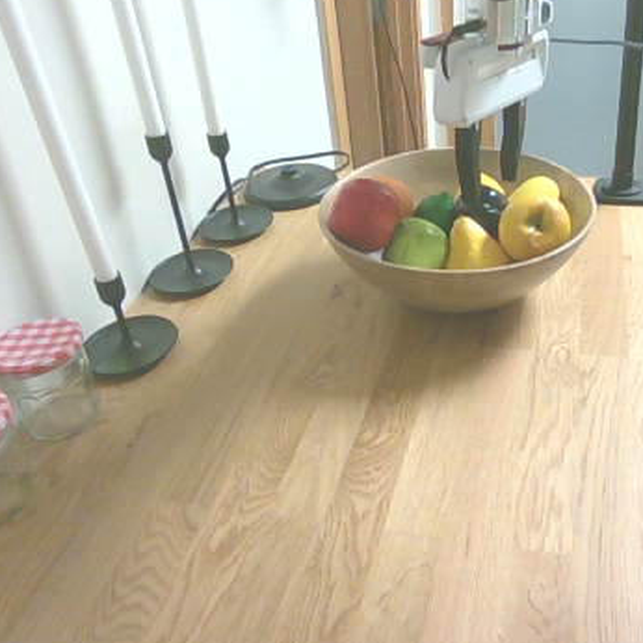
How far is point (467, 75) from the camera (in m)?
0.706
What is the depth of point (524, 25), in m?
0.734
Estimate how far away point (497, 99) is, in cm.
76.9
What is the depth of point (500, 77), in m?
0.766
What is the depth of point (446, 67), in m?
0.701
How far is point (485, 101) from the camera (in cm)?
74.9
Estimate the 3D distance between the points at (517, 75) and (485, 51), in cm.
8.2
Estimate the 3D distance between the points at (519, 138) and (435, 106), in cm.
16.4
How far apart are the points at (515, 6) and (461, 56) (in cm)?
7.9
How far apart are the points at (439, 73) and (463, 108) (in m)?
0.041
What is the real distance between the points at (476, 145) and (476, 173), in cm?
3.2
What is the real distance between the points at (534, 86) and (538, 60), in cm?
2.9
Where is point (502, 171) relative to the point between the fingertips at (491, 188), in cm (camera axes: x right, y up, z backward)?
1.7, 2.2, -3.0
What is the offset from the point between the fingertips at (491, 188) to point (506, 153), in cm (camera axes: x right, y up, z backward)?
2.0, 4.3, -1.8
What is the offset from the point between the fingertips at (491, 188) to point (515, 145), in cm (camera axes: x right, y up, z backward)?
2.9, 5.0, -0.8
